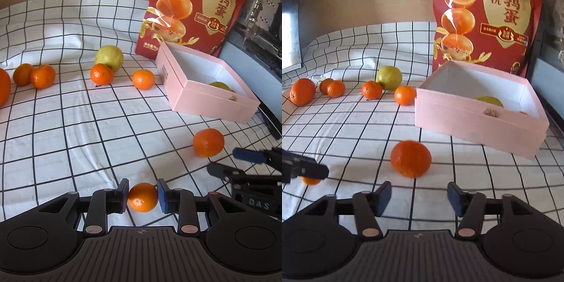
Question: Range to the pink box at (480, 128)?
Answer: Approx. 21.9 centimeters.

Question: ok so the spot at (396, 157) and the spot at (445, 59), which one is further away from the camera in this shot
Answer: The spot at (445, 59).

Question: How far does the pink box at (480, 128) sit from the spot at (375, 146)?
Answer: Approx. 15.1 centimeters.

Question: The loose mandarin at (411, 158) is how far from the camera?
Answer: Approx. 16.7 centimeters.

